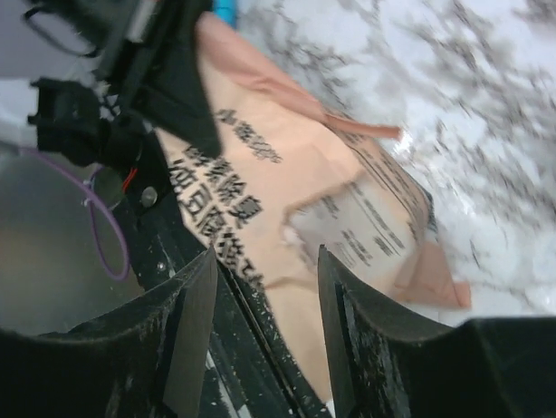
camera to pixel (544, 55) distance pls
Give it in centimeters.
30.5 cm
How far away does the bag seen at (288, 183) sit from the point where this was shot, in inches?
10.0 in
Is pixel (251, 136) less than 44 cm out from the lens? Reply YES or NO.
YES
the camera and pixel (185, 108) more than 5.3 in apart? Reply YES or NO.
YES
